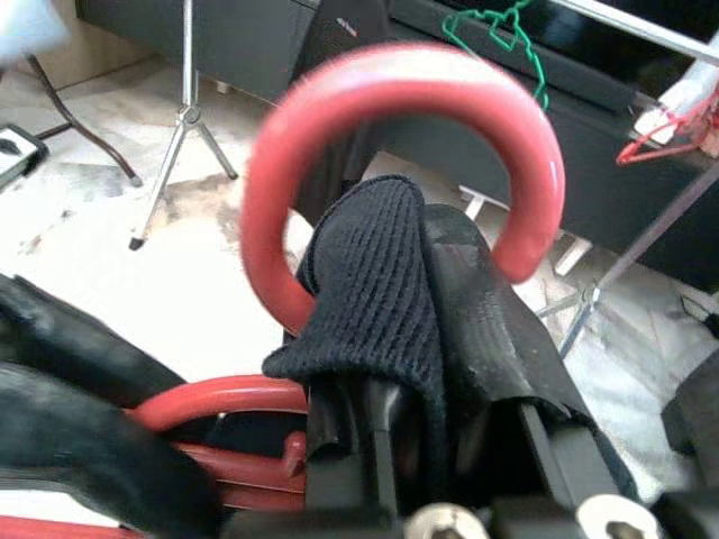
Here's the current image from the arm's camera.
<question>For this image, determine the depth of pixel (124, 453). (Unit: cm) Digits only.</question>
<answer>9.5</answer>
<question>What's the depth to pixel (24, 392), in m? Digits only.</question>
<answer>0.087</answer>
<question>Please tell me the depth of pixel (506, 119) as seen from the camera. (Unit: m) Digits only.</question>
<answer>0.062</answer>
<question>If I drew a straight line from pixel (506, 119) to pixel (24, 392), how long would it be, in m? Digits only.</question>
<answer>0.099</answer>
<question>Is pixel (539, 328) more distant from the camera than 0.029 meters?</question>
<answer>Yes</answer>
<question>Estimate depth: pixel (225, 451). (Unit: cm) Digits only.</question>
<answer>10.7</answer>
